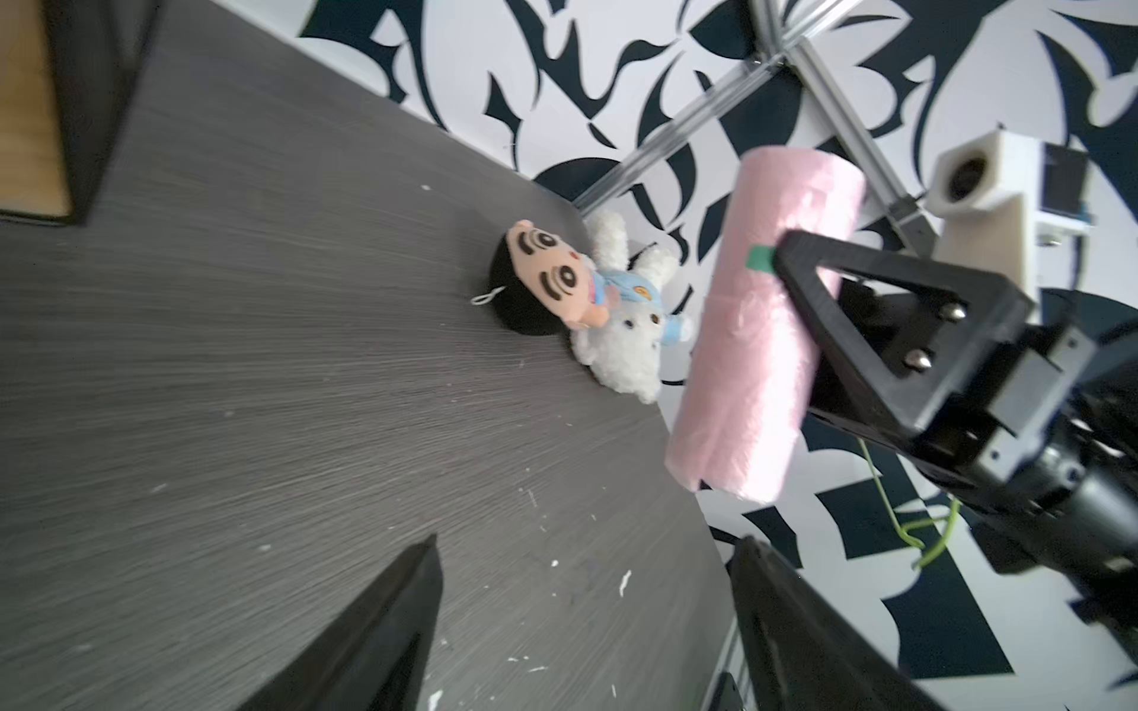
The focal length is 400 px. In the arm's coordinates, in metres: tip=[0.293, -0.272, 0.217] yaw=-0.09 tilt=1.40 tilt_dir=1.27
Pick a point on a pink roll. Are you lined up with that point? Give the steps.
Pink roll: at (800, 188)
Going straight down, the gripper lands at: (240, 678)
Offset right in the image ≈ 0.027 m
Offset up in the image ≈ 0.118 m
Image right, in the arm's axes = (cos(yaw), sin(yaw)) = (cos(-0.09), sin(-0.09)) = (0.996, -0.090)
Image up, in the arm's axes = (-sin(yaw), cos(yaw)) = (0.090, 0.996)
Move = offset right * image right + offset up * image up = 0.027 * (0.996, -0.090) + 0.118 * (0.090, 0.996) = (0.038, 0.115) m
Target = tip + move = (0.293, -0.272) + (0.038, 0.115) = (0.331, -0.157) m
Length of the move = sqrt(0.038^2 + 0.115^2) = 0.121 m
Lined up (within 0.02 m)? 0.121 >= 0.02, so no
